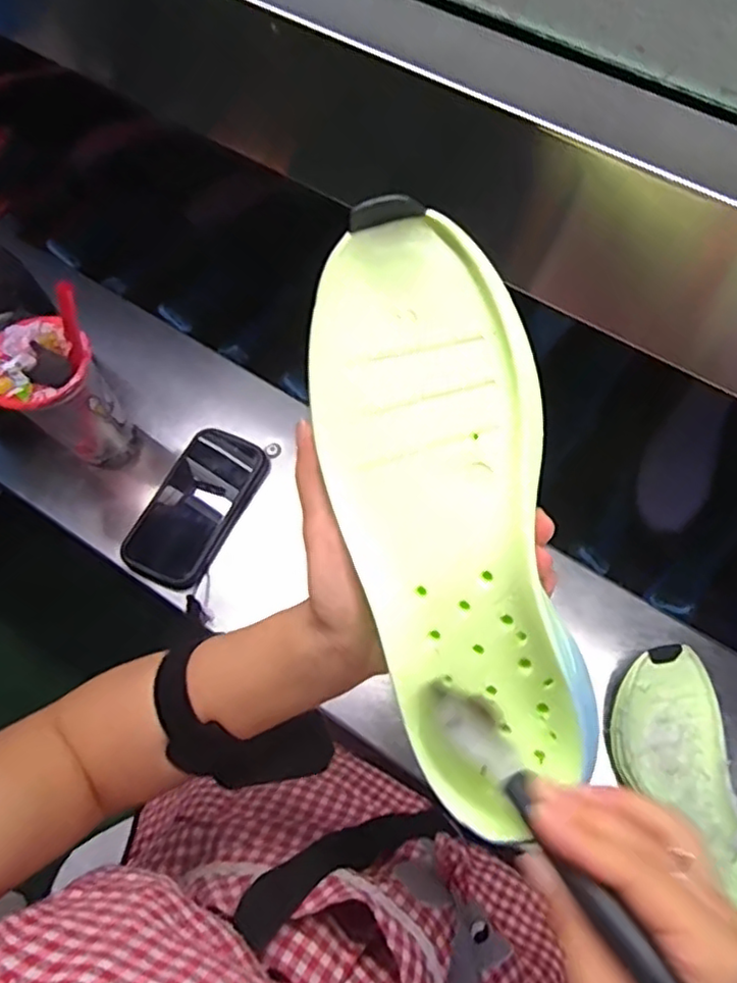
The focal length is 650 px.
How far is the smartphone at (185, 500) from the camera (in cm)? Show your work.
Opposite edges: (239, 437), (150, 580)
Real size across the view ≈ 16.5 cm
Apparent size = sqrt((239 - 150)^2 + (580 - 437)^2) = 168 px
Distance from the camera = focal length * real size / apparent size = 650 * 16.5 / 168 = 63.8 cm
